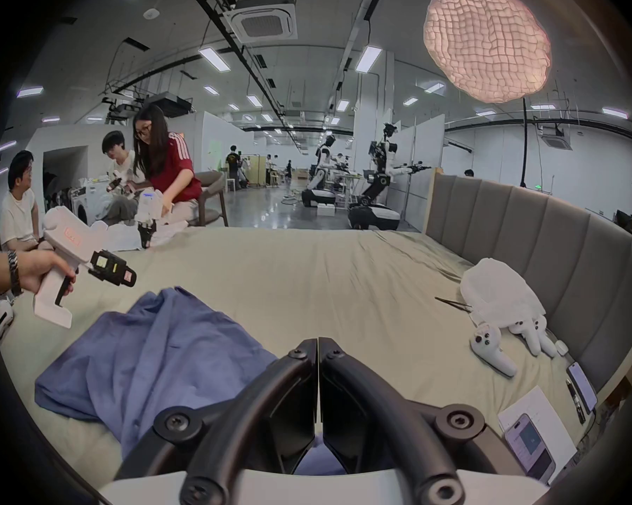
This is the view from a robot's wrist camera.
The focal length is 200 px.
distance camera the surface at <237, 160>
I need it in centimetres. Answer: Somewhere near 587.2 centimetres.
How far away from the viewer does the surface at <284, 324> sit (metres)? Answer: I'd estimate 0.364 metres.
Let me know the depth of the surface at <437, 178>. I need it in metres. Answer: 0.851 metres or so.
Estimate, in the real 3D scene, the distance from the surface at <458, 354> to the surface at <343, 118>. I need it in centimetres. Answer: Around 766.5 centimetres.
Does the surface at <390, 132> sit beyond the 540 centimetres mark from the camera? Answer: no
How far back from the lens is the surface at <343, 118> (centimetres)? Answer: Estimated at 607.2 centimetres.
